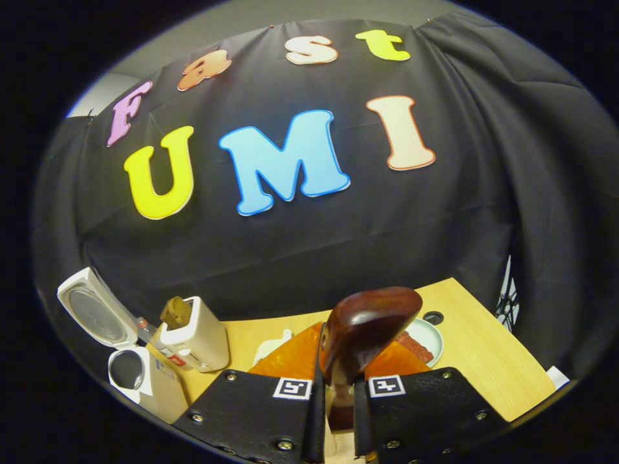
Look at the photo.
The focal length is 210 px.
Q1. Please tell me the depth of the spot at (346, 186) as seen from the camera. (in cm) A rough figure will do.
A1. 60

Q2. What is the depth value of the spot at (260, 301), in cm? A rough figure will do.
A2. 69

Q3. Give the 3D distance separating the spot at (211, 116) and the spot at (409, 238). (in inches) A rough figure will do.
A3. 32

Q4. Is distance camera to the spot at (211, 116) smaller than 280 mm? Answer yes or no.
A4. no

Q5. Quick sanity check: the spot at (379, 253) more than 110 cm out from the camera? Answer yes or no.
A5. no

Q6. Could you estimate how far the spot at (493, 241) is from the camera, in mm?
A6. 524

